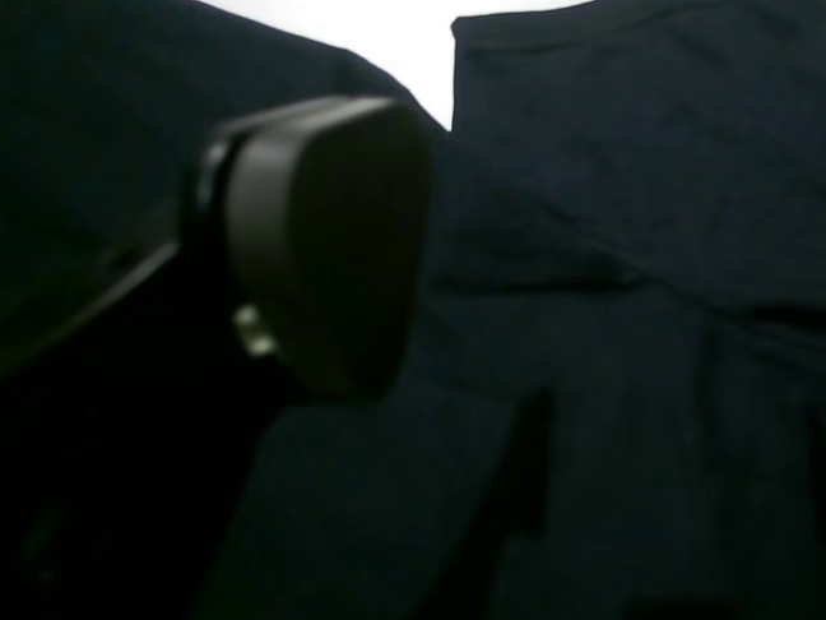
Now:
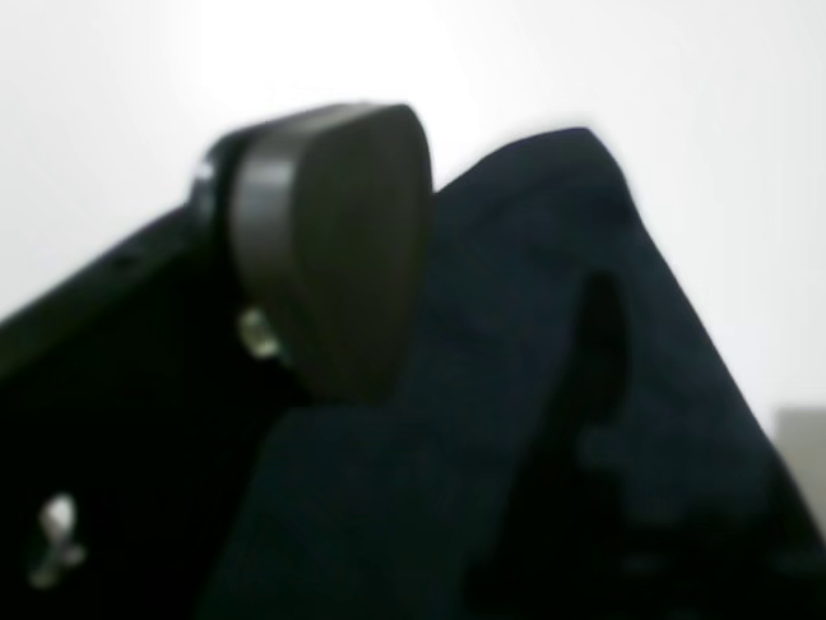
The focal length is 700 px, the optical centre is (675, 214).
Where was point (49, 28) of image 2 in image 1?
out of view
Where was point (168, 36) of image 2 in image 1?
out of view
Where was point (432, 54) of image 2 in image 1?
out of view
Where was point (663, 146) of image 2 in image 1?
out of view
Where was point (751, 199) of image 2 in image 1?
out of view
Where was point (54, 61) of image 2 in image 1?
out of view
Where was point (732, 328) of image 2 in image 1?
out of view
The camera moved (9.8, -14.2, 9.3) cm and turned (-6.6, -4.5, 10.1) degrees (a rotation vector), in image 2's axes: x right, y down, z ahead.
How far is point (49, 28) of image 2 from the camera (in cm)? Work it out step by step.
Same point in image 1: out of view, so can't triangulate
Estimated depth ≈ 23.5 cm
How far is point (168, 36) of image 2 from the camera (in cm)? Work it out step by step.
Same point in image 1: out of view, so can't triangulate
Estimated depth ≈ 23.6 cm
